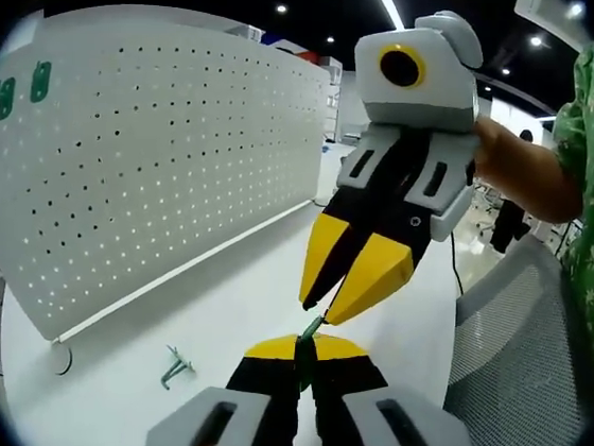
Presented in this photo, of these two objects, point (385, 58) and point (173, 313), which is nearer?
point (385, 58)

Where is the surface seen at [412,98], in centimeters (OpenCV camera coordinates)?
(6.6, -7.2, 10.2)

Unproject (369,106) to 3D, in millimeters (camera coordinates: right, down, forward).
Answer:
(48, -78, 131)

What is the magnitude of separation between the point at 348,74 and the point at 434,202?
5.82 m

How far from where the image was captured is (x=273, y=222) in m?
0.51

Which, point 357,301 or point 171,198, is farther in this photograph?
point 171,198

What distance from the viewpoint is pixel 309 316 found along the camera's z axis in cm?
27.9

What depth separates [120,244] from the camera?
8.92 inches

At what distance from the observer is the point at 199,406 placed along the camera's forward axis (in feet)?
0.14

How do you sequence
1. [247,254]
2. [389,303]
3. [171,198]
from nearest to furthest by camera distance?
1. [171,198]
2. [389,303]
3. [247,254]

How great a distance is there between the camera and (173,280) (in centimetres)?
30.7

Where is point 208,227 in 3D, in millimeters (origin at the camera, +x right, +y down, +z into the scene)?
(-150, 7, 358)

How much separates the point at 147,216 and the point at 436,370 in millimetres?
427

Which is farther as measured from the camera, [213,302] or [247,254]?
[247,254]

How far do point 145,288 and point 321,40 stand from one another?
4910mm

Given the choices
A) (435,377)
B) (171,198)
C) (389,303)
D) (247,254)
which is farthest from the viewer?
(247,254)

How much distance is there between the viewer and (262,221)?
1.575 ft

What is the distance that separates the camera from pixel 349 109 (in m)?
4.80

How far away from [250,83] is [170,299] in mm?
362

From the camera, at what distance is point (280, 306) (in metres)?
0.29

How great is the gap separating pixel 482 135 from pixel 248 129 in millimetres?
342

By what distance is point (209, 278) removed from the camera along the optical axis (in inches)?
12.78

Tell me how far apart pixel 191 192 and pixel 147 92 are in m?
0.16
